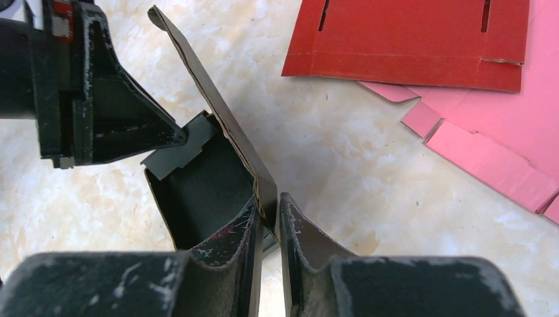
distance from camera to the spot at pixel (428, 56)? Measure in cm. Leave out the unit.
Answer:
21.3
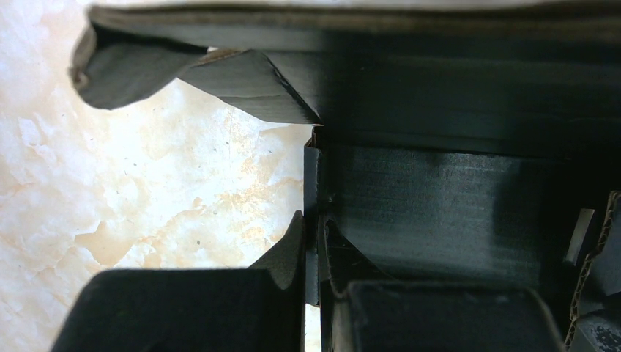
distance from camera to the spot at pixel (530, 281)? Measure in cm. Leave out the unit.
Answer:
15.0
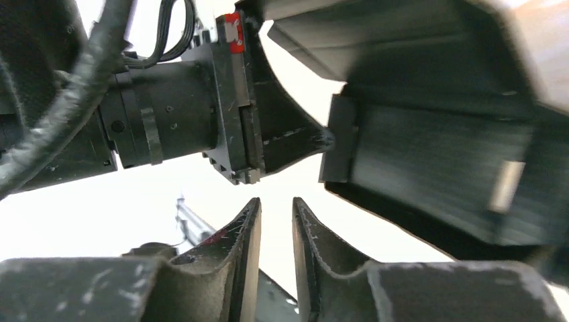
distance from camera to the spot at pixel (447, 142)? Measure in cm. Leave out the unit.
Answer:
18.5
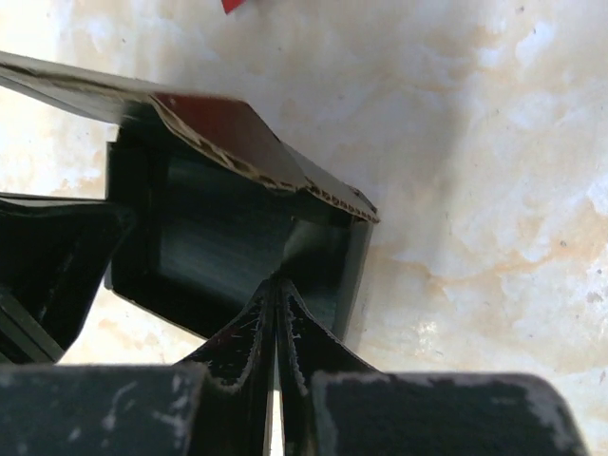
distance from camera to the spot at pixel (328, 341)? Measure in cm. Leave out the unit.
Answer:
8.9
